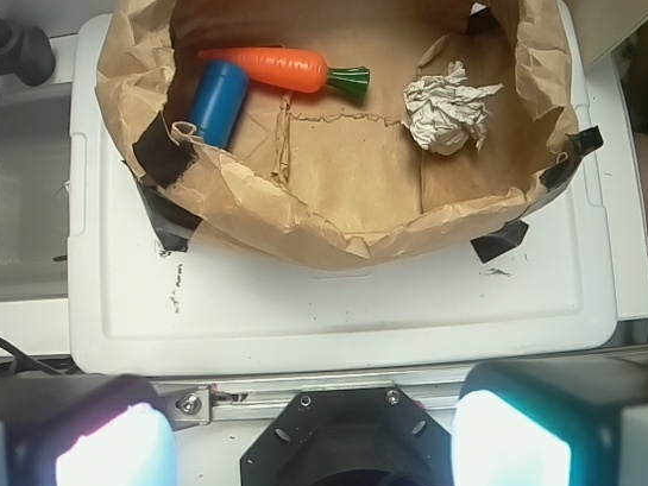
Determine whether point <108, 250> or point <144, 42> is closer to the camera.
point <144, 42>
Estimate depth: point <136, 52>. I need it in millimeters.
200
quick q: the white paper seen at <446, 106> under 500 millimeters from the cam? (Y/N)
Y
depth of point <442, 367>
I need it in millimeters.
285
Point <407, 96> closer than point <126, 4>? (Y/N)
N
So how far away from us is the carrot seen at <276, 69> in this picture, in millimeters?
283
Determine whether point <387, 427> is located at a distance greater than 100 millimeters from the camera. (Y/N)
Y
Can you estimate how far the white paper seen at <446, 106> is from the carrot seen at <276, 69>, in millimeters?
121
